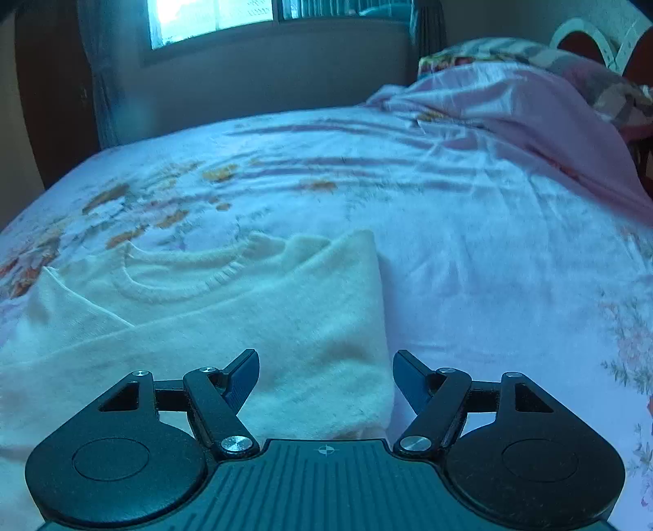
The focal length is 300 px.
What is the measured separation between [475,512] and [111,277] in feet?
1.14

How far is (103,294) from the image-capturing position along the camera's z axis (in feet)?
0.82

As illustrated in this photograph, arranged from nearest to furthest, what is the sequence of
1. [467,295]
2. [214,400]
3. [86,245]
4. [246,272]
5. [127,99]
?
[214,400], [467,295], [246,272], [86,245], [127,99]

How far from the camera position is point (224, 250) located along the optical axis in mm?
286

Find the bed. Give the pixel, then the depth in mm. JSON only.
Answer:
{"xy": [490, 265], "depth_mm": 246}

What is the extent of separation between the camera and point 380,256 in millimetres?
261

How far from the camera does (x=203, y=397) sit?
2.97 inches

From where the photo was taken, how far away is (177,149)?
703mm

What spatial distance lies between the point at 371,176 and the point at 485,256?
0.20 metres

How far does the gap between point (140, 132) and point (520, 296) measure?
2055mm

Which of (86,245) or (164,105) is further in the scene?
(164,105)

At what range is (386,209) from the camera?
1.062ft

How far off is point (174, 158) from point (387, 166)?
19.91 inches

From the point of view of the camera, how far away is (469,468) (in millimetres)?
45

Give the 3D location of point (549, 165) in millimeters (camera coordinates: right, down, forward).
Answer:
(414, -215, 419)

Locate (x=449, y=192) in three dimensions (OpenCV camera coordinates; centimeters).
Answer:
(15.9, -11.4, 35.6)

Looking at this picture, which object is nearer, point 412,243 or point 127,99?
point 412,243

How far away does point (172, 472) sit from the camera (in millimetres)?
44
